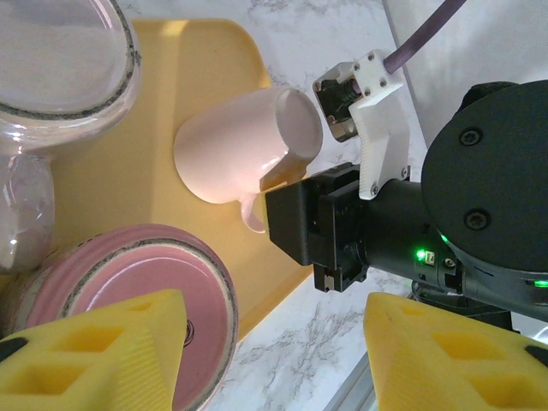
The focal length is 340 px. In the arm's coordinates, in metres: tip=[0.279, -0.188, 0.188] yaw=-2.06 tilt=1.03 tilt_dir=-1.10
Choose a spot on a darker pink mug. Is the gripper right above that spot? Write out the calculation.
Darker pink mug: pixel (145, 278)
Where the gripper would land: (92, 298)
Offset right in the picture ≈ -0.014 m (as if seen from straight overhead; perspective puts the point's pixel right of the landing spot)
Offset up in the picture ≈ 0.009 m
Picture right, in the arm's axes = (cos(yaw), sin(yaw)) = (cos(-2.06), sin(-2.06)) = (-0.470, -0.883)
Picture up, in the arm's axes = (-sin(yaw), cos(yaw)) = (0.883, -0.470)
Move = offset right · picture right + offset up · picture up = -0.014 · (-0.470, -0.883) + 0.009 · (0.883, -0.470) = (0.015, 0.008) m
New position = tip + move = (0.279, -0.188) + (0.015, 0.008) = (0.294, -0.180) m
Length of the move = √(0.015² + 0.008²) = 0.017 m
Lined up (within 0.02 m)? 0.017 < 0.02, so yes
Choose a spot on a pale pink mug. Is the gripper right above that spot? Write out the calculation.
Pale pink mug: pixel (244, 145)
Where the gripper would land: (92, 298)
Offset right in the picture ≈ 0.060 m
Offset up in the picture ≈ 0.101 m
Picture right, in the arm's axes = (cos(yaw), sin(yaw)) = (cos(-2.06), sin(-2.06)) = (-0.470, -0.883)
Picture up, in the arm's axes = (-sin(yaw), cos(yaw)) = (0.883, -0.470)
Move = offset right · picture right + offset up · picture up = 0.060 · (-0.470, -0.883) + 0.101 · (0.883, -0.470) = (0.061, -0.100) m
New position = tip + move = (0.279, -0.188) + (0.061, -0.100) = (0.340, -0.288) m
Length of the move = √(0.061² + (-0.100)²) = 0.117 m
Lined up (within 0.02 m)? 0.117 ≥ 0.02, so no
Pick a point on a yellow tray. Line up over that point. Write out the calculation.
Yellow tray: pixel (214, 51)
Where the gripper would land: (92, 298)
Offset right in the picture ≈ 0.076 m
Offset up in the picture ≈ 0.230 m
Picture right, in the arm's axes = (cos(yaw), sin(yaw)) = (cos(-2.06), sin(-2.06)) = (-0.470, -0.883)
Picture up, in the arm's axes = (-sin(yaw), cos(yaw)) = (0.883, -0.470)
Move = offset right · picture right + offset up · picture up = 0.076 · (-0.470, -0.883) + 0.230 · (0.883, -0.470) = (0.167, -0.175) m
New position = tip + move = (0.279, -0.188) + (0.167, -0.175) = (0.446, -0.363) m
Length of the move = √(0.167² + (-0.175)²) = 0.242 m
Already lined up (within 0.02 m)? 0.242 ≥ 0.02, so no
